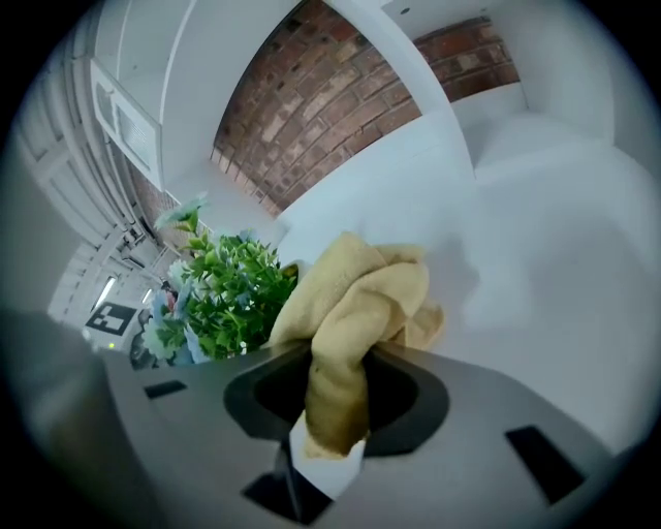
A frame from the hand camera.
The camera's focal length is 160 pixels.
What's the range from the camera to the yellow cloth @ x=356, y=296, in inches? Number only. 3.9
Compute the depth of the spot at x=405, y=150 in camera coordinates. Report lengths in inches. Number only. 13.2
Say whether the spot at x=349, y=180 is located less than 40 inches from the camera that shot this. Yes
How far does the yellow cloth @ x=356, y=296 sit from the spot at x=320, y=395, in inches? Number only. 2.8
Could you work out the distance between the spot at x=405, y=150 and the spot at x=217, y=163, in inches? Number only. 33.8
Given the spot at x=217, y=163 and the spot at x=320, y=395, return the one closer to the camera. spot at x=320, y=395
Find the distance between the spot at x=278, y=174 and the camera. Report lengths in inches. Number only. 23.6
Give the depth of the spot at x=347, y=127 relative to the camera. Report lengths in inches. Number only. 15.6
